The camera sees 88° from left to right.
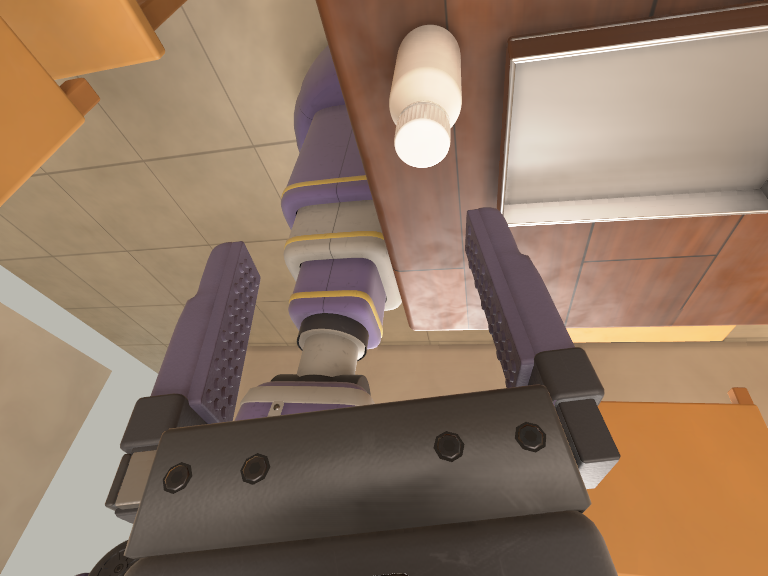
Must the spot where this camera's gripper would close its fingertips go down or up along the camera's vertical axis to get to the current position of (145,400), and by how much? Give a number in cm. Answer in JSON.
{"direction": "down", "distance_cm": 3.8}

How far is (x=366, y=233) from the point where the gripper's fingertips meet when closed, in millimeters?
565

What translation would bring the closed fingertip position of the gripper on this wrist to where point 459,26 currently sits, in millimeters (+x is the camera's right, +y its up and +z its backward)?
(60, 167, -147)

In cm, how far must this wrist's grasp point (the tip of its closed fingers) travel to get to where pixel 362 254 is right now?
56.3

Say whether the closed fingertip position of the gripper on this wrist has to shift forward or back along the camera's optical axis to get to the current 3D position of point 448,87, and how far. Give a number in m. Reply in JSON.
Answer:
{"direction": "forward", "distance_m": 0.108}

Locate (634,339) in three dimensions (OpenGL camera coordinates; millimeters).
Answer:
(677, -139, -1083)

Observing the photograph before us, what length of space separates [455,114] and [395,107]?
37 millimetres

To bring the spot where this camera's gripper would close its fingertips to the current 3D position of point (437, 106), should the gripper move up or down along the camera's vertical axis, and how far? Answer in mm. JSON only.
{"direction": "up", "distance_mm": 90}

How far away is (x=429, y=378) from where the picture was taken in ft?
6.782

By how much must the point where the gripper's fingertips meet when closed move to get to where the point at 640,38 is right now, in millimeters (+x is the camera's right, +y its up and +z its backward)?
(165, 138, -115)

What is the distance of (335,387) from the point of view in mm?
552

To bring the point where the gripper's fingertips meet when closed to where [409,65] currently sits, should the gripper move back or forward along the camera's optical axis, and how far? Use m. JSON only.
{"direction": "forward", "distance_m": 0.116}

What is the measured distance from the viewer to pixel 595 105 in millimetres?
302

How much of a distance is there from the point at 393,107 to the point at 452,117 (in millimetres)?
37

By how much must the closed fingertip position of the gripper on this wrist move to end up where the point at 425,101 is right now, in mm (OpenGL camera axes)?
(32, 92, -98)

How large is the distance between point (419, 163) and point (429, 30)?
103 mm

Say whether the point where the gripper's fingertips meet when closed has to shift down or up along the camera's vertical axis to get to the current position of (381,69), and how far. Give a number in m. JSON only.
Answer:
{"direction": "up", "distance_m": 0.152}

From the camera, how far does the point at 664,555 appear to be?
2.586 feet

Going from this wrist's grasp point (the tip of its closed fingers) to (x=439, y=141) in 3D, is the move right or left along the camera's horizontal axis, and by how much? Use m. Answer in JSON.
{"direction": "right", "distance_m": 0.040}

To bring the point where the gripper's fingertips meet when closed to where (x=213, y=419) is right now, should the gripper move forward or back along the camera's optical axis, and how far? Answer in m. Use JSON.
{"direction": "back", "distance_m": 0.037}
